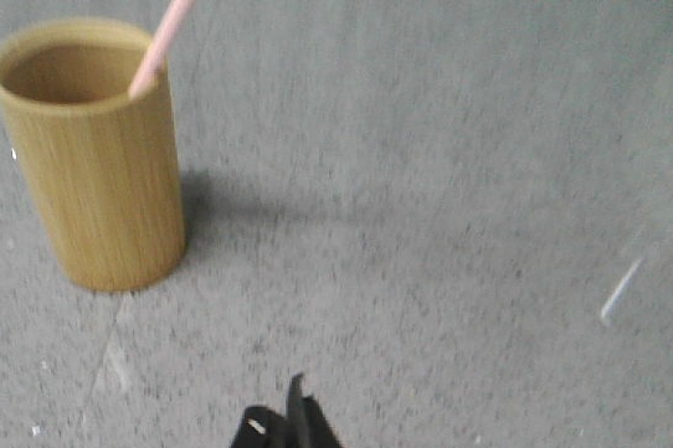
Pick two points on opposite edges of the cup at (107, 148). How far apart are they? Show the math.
Physical span ≈ 7.7 cm
Opposite edges: (26, 179), (173, 124)
Span in the image = √((173 - 26)² + (179 - 124)²) = 157 px
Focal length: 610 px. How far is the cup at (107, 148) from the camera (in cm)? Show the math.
Distance from the camera = focal length × physical span / span in the image = 610 × 7.7 / 157 = 29.9 cm
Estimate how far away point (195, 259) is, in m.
0.382
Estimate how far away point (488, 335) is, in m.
0.350
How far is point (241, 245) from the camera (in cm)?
39.1
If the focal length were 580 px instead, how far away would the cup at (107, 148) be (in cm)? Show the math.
Distance from the camera = focal length × physical span / span in the image = 580 × 7.7 / 157 = 28.4 cm
